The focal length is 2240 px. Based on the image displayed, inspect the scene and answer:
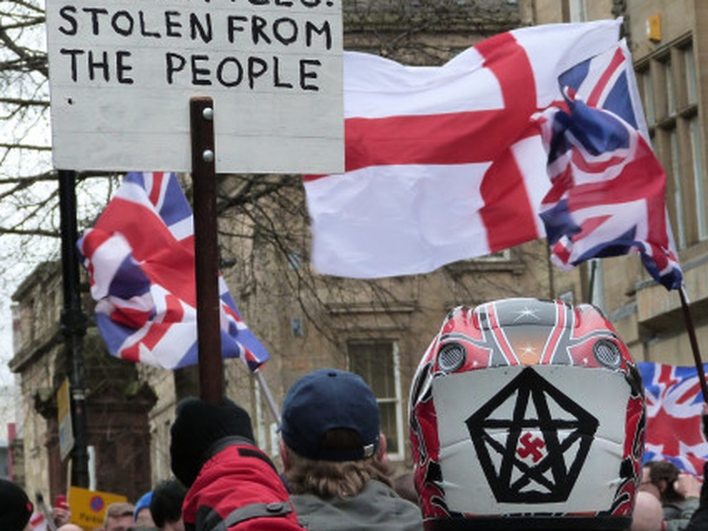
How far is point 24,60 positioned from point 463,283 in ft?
20.1

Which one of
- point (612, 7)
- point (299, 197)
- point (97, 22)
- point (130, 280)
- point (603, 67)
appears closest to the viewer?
point (97, 22)

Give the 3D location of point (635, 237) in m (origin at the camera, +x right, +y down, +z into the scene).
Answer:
(1.44, -0.14, 11.44)

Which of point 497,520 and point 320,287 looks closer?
point 497,520

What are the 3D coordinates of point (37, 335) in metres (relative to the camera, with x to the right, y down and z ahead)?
(-4.64, 1.02, 32.96)

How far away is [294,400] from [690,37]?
83.3ft

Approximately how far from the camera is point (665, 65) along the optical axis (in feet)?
101

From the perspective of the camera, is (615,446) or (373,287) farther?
(373,287)

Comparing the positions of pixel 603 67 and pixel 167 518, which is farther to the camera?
pixel 603 67

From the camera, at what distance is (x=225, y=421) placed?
12.7 ft

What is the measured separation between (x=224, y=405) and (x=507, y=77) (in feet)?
25.0

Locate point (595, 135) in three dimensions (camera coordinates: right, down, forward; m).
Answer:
(1.23, -0.66, 11.37)

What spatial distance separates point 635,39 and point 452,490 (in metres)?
28.7

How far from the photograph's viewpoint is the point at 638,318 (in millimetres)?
31865

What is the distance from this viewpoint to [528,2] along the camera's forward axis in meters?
35.5

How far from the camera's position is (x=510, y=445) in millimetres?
2979

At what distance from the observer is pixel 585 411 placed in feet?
9.78

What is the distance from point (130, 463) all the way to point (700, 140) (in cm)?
900

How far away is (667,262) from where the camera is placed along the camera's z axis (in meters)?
11.3

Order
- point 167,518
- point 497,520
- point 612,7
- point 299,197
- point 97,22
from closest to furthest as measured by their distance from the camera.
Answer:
point 497,520, point 97,22, point 167,518, point 299,197, point 612,7

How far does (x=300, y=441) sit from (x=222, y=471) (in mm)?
1215

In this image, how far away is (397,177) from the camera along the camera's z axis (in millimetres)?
10608

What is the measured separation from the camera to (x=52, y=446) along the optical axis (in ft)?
138
